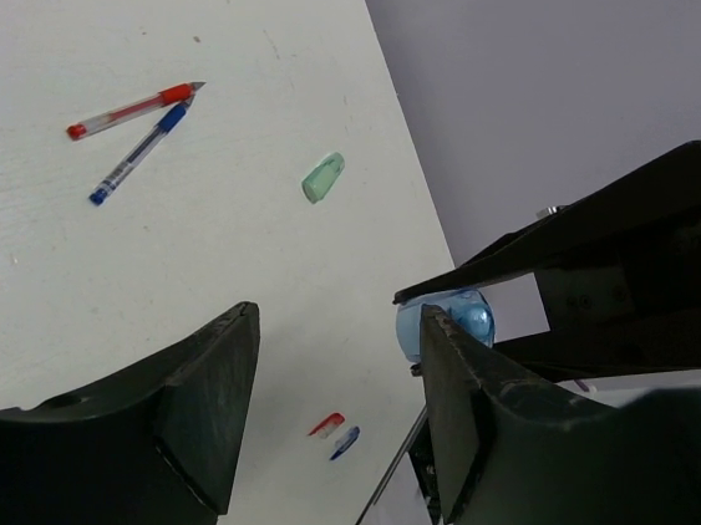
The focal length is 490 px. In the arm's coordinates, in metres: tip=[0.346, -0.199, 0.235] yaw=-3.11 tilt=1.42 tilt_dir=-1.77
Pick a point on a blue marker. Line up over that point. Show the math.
Blue marker: pixel (108, 185)
Where the gripper would land: (10, 382)
Gap right in the picture ≈ 0.021 m
Gap up in the picture ≈ 0.132 m
Picture right, in the arm's axes = (cos(yaw), sin(yaw)) = (cos(-3.11), sin(-3.11)) = (-1.000, -0.032)
Picture up, in the arm's axes = (-sin(yaw), cos(yaw)) = (0.032, -1.000)
Move = gap right × picture right + gap up × picture up = 0.021 × (-1.000, -0.032) + 0.132 × (0.032, -1.000) = (-0.017, -0.133) m
Goal = tip + move = (0.346, -0.199) + (-0.017, -0.133) = (0.329, -0.332) m
Distance to move = √((-0.017)² + (-0.133)²) = 0.134 m
Lined up to begin with (within 0.02 m)? 0.134 ≥ 0.02, so no
